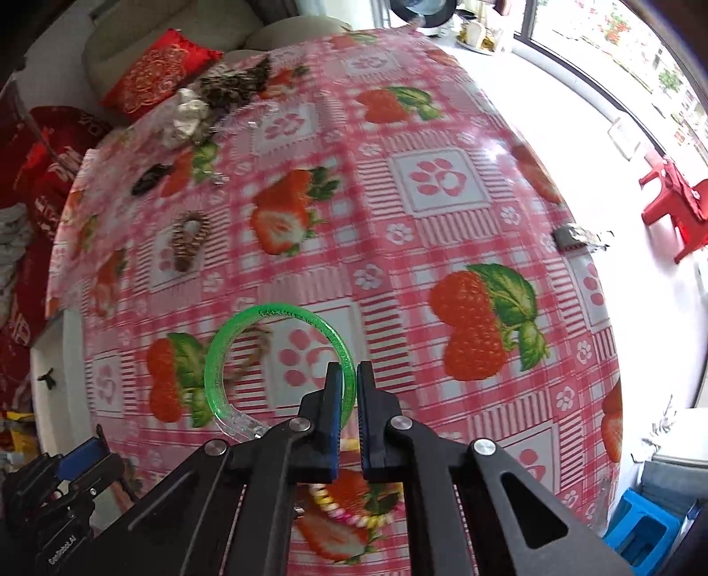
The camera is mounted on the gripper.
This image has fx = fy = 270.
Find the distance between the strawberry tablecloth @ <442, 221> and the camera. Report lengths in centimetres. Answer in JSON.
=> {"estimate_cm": 19.3}
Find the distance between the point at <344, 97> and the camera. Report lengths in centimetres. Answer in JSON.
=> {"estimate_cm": 25.1}
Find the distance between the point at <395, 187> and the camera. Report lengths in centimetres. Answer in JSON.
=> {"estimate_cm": 20.7}
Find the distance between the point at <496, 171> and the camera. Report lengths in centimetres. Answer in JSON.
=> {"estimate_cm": 19.9}
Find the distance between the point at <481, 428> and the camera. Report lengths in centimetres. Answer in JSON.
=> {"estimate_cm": 15.2}
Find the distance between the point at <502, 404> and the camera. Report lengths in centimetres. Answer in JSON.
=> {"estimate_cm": 15.4}
